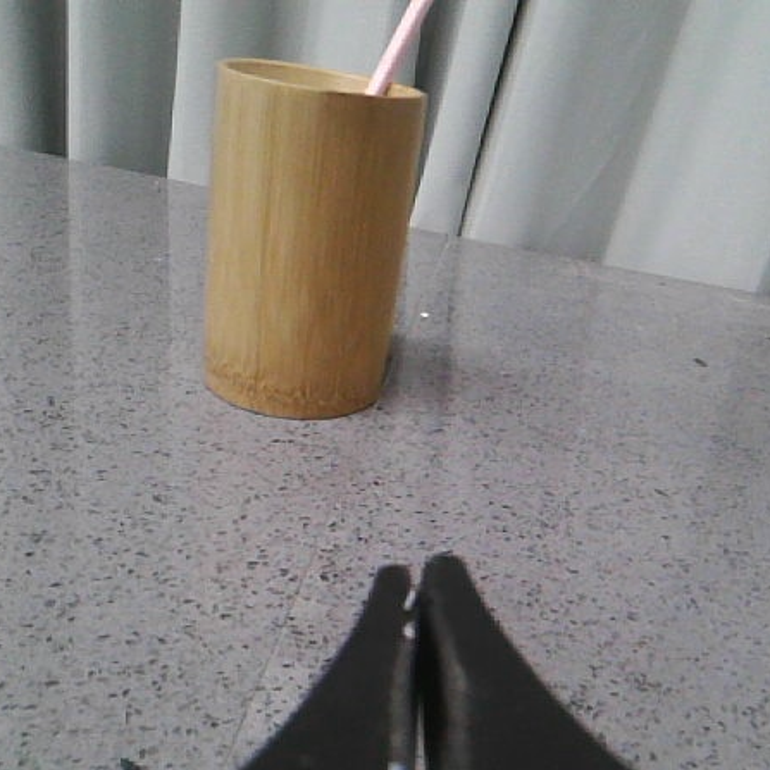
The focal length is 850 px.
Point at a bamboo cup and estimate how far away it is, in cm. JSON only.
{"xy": [312, 240], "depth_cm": 31.1}
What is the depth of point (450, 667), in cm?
8.6
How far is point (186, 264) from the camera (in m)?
0.502
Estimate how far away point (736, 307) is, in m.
0.609
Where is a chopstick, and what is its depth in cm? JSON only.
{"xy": [398, 43], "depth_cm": 35.4}
